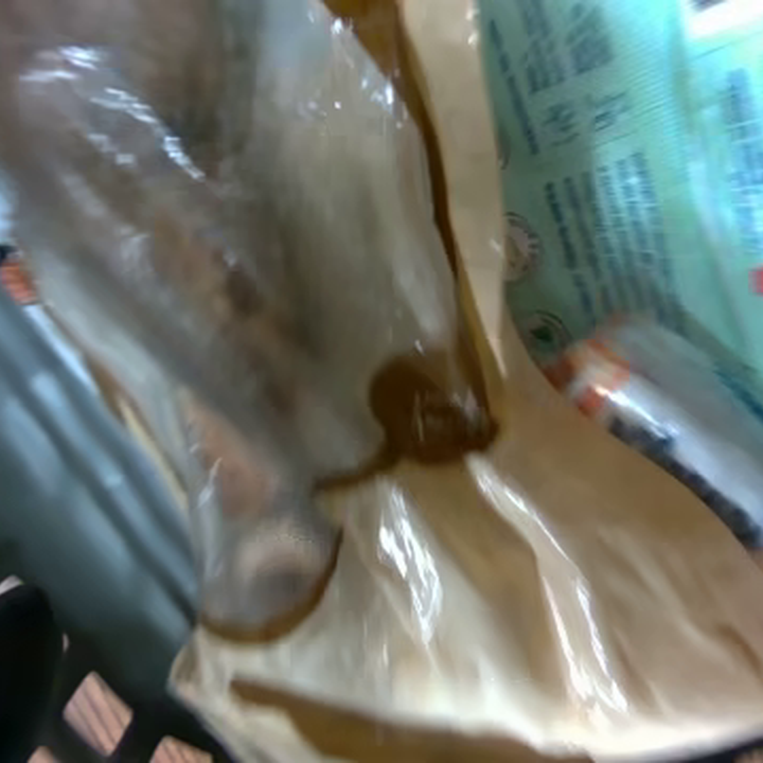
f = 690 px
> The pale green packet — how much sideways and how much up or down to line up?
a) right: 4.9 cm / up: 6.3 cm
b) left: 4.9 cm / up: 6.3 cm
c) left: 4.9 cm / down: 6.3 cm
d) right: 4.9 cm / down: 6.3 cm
a
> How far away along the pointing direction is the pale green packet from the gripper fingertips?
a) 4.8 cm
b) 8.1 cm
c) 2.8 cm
a
